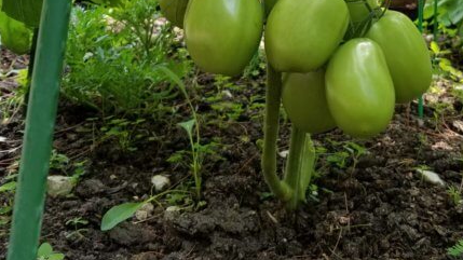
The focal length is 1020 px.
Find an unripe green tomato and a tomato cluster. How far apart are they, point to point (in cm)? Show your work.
Unripe green tomato: pixel (359, 89), depth ≈ 71.7 cm
Tomato cluster: pixel (305, 18), depth ≈ 71.8 cm
Offset in the image plane ≈ 6.2 cm
Depth offset = 71.8 − 71.7 = 0.1 cm
Distance = √(offset in the image plane² + depth offset²) = √(6.2² + 0.1²) = 6.2 cm
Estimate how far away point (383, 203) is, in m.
0.992
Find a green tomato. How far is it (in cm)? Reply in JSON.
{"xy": [223, 23], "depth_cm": 72.9}
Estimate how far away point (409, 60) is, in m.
0.770
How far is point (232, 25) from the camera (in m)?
0.730
